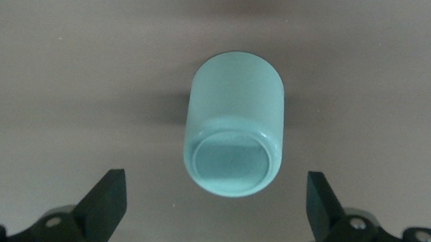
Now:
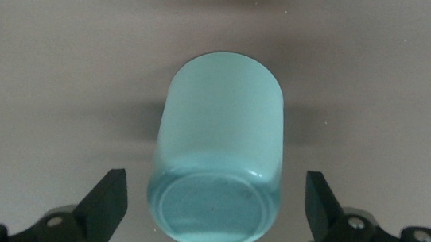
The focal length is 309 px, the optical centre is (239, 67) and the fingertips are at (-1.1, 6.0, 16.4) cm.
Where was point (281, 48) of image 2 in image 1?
[283, 49]
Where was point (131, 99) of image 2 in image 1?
[162, 88]
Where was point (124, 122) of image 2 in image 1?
[155, 108]
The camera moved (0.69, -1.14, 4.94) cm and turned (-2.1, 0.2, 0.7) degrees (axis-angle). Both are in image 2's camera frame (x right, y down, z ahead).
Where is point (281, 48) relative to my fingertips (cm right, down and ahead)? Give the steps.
Match in image 1: (283, 49)
Lens distortion: small
With the camera's turn undone = (283, 49) rotated by (2.1, -0.2, -0.7) degrees = (282, 37)
Disparity in y = 37 − 48 = -11 px
Pixels from centre = 37 − 67 = -30 px
Depth = (focal length × move down − pixels from centre × move ahead) ÷ disparity = (309 × (-1.14) − (-30) × 4.94) ÷ (-11) = (-352.26 − (-148.2)) ÷ (-11) = -204.06 ÷ (-11) = 18.6 cm
Right of the camera = (x − centre x) × depth ÷ focal length = (281 − 239) × 18.6 ÷ 309 = 2.5 cm
Down from the camera = (y − centre y) × depth ÷ focal length = (48 − 67) × 18.6 ÷ 309 = -1.1 cm
From the fingertips = (right, down, depth) − fingertips = (2.5, -1.1, 18.6) − (-1.1, 6.0, 16.4) = (3.6, -7.1, 2.2) cm
Between the fingers? no
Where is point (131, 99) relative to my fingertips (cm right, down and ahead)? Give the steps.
Match in image 1: (162, 88)
Lens distortion: small
With the camera's turn undone = (162, 88) rotated by (2.1, -0.2, -0.7) degrees = (161, 78)
Disparity in x = 161 − 131 = 30 px
Pixels from centre = 161 − 239 = -78 px
Depth = (focal length × move right − pixels from centre × move ahead) ÷ disparity = (309 × 0.69 − (-78) × 4.94) ÷ 30 = (213.21 − (-385.32)) ÷ 30 = 598.53 ÷ 30 = 20.0 cm
Right of the camera = (x − centre x) × depth ÷ focal length = (131 − 239) × 20.0 ÷ 309 = -7.0 cm
Down from the camera = (y − centre y) × depth ÷ focal length = (99 − 67) × 20.0 ÷ 309 = 2.1 cm
From the fingertips = (right, down, depth) − fingertips = (-7.0, 2.1, 20.0) − (-1.1, 6.0, 16.4) = (-5.9, -3.9, 3.6) cm
Between the fingers? no
